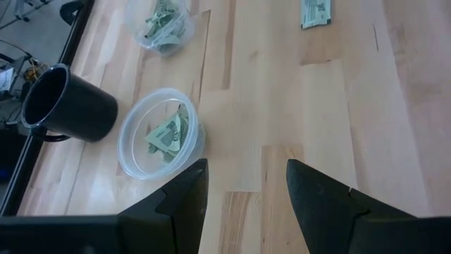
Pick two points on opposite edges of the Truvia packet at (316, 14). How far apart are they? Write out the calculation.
True size ≈ 3.4 cm
Endpoints: (301, 14), (330, 14)
Apparent size = 330 − 301 = 29 px
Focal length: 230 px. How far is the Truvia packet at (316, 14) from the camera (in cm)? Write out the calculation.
Distance from the camera = focal length × true size / apparent size = 230 × 3.4 / 29 = 27.0 cm
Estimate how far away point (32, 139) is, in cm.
43.3
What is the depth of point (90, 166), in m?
0.36
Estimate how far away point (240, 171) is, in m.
0.25
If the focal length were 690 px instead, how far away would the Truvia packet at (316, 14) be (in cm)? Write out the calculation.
Distance from the camera = focal length × true size / apparent size = 690 × 3.4 / 29 = 80.9 cm
